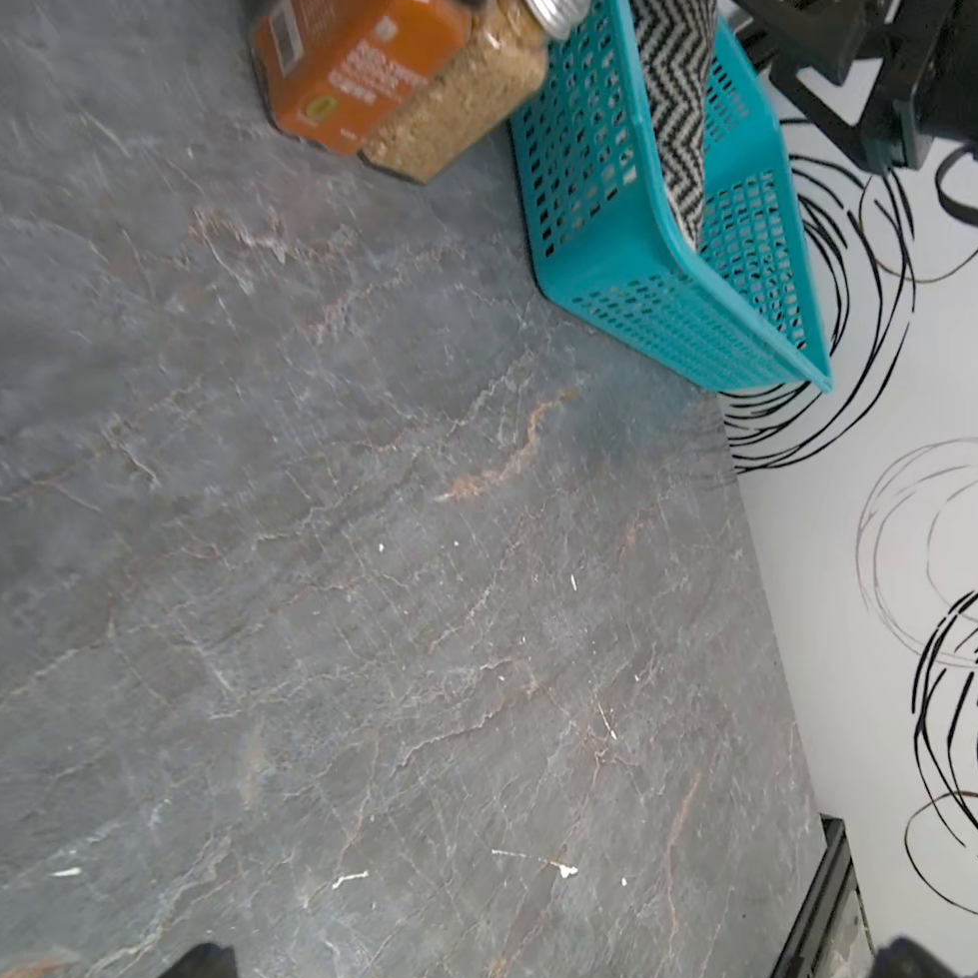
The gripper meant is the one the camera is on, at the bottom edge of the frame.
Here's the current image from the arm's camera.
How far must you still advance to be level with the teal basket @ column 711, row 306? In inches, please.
15.5

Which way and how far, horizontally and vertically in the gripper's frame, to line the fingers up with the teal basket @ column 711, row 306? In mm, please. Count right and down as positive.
(103, -46)

